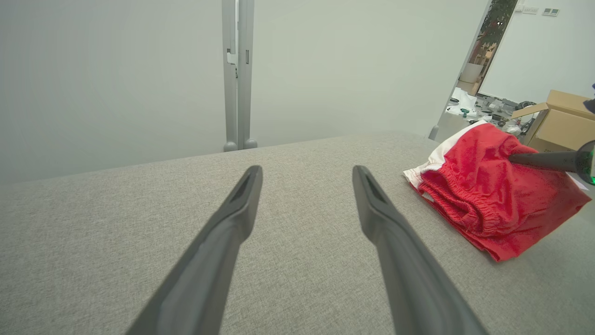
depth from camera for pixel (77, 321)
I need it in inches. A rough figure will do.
6

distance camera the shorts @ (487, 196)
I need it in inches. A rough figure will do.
11

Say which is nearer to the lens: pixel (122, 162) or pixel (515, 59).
pixel (122, 162)

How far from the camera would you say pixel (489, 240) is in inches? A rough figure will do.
10

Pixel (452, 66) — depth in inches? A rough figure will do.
41

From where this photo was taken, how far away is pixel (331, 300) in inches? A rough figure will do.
7

